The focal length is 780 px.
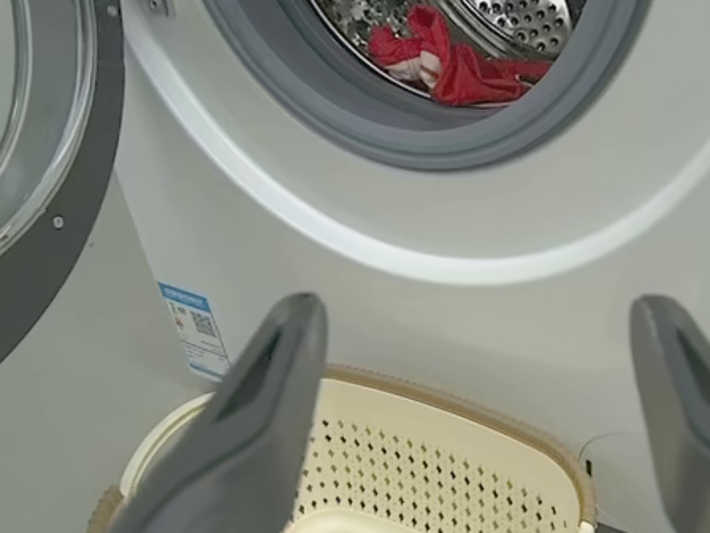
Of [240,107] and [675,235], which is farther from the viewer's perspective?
[240,107]

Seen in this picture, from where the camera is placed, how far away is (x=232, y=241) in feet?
2.126

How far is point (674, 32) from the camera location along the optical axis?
1.266ft

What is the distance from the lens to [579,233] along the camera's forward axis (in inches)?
18.68

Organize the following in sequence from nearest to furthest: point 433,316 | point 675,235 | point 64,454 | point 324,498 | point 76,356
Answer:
point 675,235, point 433,316, point 324,498, point 64,454, point 76,356

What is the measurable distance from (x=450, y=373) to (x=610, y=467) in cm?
13.6

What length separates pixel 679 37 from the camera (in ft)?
1.265

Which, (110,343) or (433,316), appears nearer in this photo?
(433,316)

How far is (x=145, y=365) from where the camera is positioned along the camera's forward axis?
89.9cm

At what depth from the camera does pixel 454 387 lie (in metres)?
0.592

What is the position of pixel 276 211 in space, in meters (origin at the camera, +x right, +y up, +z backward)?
(-0.058, 0.042, -0.603)

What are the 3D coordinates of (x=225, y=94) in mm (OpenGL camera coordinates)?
(-93, 126, -594)

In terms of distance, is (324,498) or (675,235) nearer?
(675,235)

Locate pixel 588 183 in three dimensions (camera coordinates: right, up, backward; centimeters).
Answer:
(13.8, 5.1, -45.5)

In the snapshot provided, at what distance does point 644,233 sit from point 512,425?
17.2 cm

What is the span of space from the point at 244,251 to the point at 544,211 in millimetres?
262

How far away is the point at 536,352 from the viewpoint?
0.527m

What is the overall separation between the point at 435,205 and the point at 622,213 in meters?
0.132

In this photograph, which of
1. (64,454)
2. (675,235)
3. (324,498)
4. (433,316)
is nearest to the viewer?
(675,235)

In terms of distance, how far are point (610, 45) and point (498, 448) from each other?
285 millimetres

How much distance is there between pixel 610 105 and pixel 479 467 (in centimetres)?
28.0

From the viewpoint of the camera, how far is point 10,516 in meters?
0.735

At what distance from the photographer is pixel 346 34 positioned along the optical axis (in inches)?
24.36
